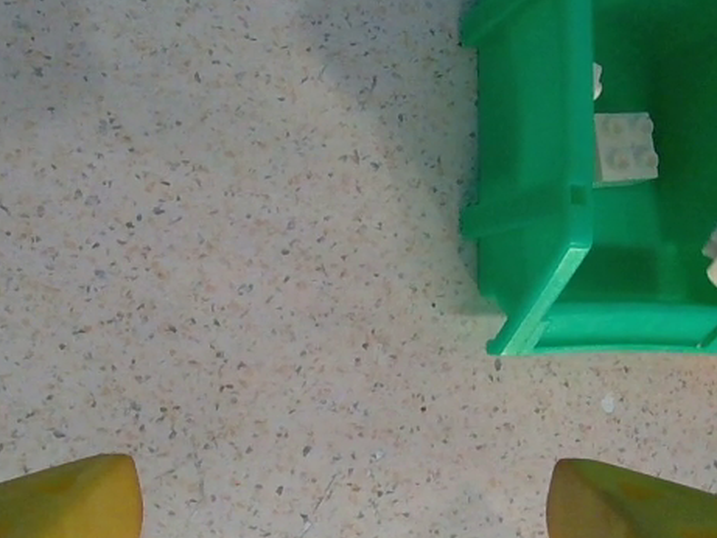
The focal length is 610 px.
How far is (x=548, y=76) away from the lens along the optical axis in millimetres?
224

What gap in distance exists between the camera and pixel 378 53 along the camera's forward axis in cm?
27.3

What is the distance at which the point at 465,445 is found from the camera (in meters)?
0.271

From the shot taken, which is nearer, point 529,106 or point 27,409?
point 27,409

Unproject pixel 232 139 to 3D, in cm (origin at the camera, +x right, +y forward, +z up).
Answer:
(-5.2, 24.9, 5.4)

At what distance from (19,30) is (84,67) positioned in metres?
0.027

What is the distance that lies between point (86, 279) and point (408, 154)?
14.5 cm

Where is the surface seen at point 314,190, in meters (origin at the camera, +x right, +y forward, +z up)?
(-0.019, 0.258, 0.033)

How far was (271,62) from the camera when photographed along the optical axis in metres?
0.256

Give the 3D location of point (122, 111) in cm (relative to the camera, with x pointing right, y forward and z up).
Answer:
(-9.4, 23.5, 6.2)

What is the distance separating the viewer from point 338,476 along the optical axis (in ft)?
0.823

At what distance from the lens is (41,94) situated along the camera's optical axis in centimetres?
22.6

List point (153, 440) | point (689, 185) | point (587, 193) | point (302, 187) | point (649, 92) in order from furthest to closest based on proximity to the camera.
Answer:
point (649, 92) > point (689, 185) > point (302, 187) > point (153, 440) > point (587, 193)

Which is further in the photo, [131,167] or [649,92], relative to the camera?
[649,92]

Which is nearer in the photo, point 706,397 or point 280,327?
point 280,327

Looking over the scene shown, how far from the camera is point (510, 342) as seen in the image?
9.39 inches

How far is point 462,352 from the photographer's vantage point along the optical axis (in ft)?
0.898

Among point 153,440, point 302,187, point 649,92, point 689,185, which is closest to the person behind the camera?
point 153,440

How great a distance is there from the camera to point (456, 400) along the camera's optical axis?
271 millimetres

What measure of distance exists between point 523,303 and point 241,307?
0.110 metres

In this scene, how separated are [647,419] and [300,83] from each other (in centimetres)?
23.2

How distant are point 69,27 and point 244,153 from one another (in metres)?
0.083

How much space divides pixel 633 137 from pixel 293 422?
0.663 feet
